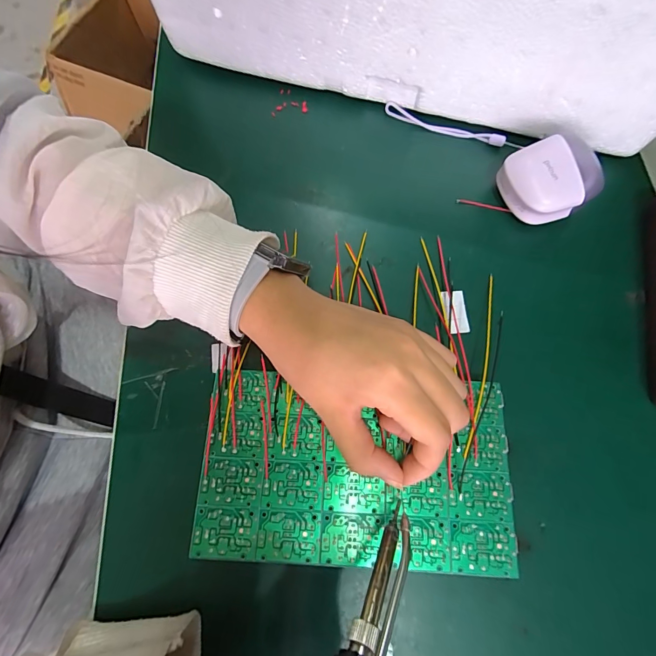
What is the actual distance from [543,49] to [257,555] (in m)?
0.345

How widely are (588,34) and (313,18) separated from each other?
0.560ft

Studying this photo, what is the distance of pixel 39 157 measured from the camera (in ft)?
0.677

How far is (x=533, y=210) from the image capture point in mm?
244

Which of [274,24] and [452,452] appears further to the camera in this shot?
[274,24]

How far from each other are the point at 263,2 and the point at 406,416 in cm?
28.8

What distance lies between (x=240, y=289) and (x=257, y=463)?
0.101 metres

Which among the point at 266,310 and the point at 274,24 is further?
the point at 274,24

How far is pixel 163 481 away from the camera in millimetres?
216

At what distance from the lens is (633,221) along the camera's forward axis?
263 mm

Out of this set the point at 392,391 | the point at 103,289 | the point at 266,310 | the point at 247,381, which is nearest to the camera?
the point at 392,391

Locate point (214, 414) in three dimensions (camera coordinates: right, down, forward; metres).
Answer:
(-0.068, 0.052, 0.210)

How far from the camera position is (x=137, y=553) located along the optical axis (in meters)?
0.203

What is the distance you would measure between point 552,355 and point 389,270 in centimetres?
12.2

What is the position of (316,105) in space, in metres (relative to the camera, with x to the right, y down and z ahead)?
(-0.010, -0.191, 0.300)

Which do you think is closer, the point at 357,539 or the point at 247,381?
the point at 357,539

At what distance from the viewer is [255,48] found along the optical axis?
27.4 centimetres

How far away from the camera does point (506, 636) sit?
189 millimetres

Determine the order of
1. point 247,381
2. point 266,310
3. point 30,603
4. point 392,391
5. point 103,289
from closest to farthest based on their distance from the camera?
point 392,391
point 266,310
point 247,381
point 103,289
point 30,603

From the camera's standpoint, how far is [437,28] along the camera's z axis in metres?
0.224

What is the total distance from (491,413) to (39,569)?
37.9cm

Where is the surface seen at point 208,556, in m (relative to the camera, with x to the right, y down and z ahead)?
(-0.064, 0.123, 0.188)

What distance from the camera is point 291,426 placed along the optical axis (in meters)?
0.208
